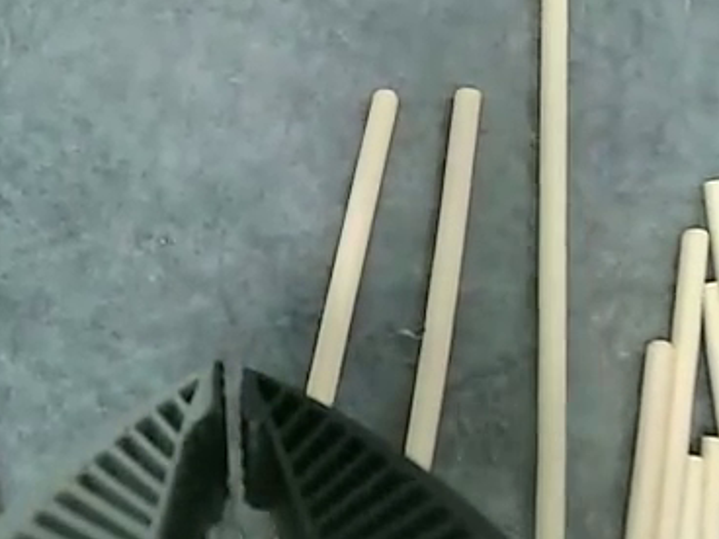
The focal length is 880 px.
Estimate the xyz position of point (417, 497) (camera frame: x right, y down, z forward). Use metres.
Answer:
(0.006, 0.025, 0.100)

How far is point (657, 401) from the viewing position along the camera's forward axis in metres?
0.196

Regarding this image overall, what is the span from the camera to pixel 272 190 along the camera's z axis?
179 mm

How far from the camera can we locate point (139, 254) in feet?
0.557

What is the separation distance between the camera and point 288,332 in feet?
0.580

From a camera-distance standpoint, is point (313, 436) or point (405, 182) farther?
point (405, 182)

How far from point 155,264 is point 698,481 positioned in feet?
0.406

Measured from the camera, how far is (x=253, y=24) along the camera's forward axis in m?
0.183

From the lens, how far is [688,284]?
20.3cm

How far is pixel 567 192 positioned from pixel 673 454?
6.0 cm

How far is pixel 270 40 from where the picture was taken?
0.602 feet

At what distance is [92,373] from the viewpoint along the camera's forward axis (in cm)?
16.5

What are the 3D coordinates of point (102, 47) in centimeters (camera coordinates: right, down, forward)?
(-5.1, -4.4, 17.2)

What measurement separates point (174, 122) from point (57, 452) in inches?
2.66

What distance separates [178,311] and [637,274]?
0.103 meters

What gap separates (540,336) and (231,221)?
70 millimetres

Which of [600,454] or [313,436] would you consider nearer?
[313,436]

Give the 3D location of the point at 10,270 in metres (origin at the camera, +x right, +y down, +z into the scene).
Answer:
(-0.065, 0.000, 0.162)

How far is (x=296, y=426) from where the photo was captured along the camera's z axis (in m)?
0.114

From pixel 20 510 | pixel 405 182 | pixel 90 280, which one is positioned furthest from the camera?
pixel 405 182

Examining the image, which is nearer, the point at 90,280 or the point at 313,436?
the point at 313,436

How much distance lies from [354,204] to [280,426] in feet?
0.251

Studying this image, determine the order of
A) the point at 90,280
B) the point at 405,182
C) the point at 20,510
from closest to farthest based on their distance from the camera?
the point at 20,510, the point at 90,280, the point at 405,182
